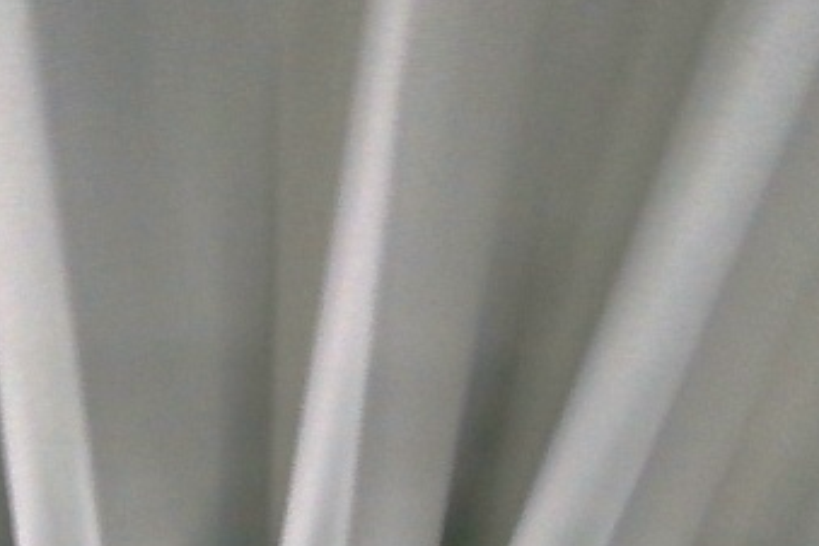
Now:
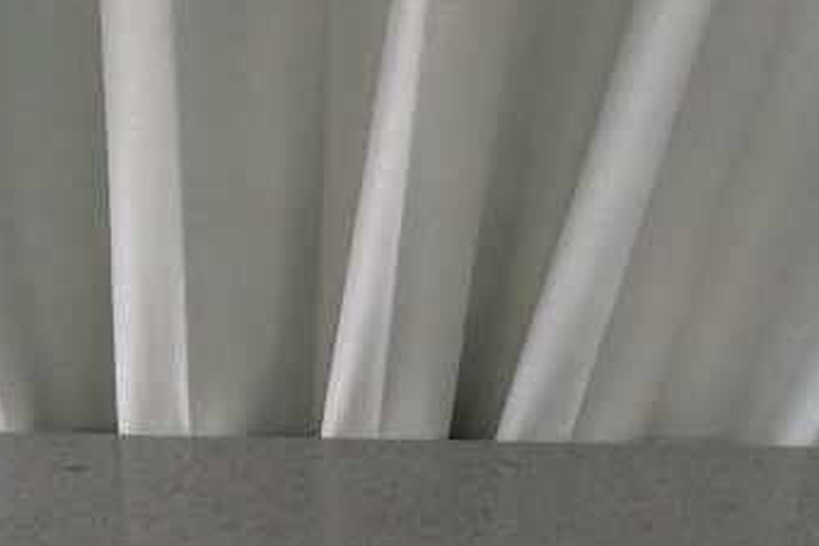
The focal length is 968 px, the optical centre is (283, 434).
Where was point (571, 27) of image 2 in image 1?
[592, 136]
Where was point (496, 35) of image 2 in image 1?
[492, 155]
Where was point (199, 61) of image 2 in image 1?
[92, 185]
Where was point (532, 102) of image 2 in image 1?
[539, 228]
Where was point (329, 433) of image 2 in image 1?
out of view
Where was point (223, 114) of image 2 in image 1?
[130, 247]
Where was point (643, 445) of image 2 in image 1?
out of view
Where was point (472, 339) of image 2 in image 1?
[458, 498]
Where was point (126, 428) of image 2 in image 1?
out of view
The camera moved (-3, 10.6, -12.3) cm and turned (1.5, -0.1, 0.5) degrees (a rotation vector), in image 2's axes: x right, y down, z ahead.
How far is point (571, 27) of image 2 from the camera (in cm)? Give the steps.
Same point in image 1: (592, 136)
Lens distortion: small
Without the rotation = (592, 136) rotated by (-1.5, 0.1, -0.5) degrees = (589, 161)
Parallax in y = 161 - 27 = 134 px
Pixels from centre = 161 - 434 = -273 px
Depth = (focal length * move down - pixels from centre * move ahead) / parallax = (968 * 10.6 - (-273) * (-12.3)) / 134 = (10260.8 - 3357.9) / 134 = 6902.9 / 134 = 51.5 cm
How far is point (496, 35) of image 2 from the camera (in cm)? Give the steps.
Same point in image 1: (492, 155)
Lens distortion: small
Without the rotation = (492, 155) rotated by (-1.5, 0.1, -0.5) degrees = (490, 180)
Parallax in y = 180 - 35 = 145 px
Pixels from centre = 180 - 434 = -254 px
Depth = (focal length * move down - pixels from centre * move ahead) / parallax = (968 * 10.6 - (-254) * (-12.3)) / 145 = (10260.8 - 3124.2) / 145 = 7136.6 / 145 = 49.2 cm
